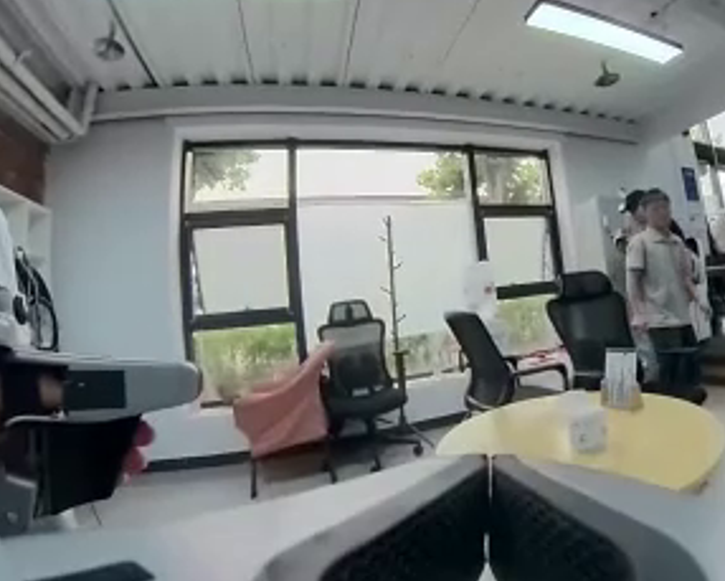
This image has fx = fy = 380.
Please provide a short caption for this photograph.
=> A wide-angle view shows an office space with chairs, a round table and large windows.
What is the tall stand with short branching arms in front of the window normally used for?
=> It is normally used for hanging coats, hats and bags.
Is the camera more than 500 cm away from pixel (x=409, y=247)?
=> No.
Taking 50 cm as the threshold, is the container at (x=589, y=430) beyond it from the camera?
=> Yes.
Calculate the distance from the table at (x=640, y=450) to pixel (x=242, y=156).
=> About 359 cm.
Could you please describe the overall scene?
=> The photograph shows an indoor room with pale walls, a ribbed ceiling and large dark-framed windows that look out on greenery and a pale wall. Several dark chairs stand near a round yellow table, and people are standing on the right side. Parts of mechanical equipment appear in the foreground and at the left edge.
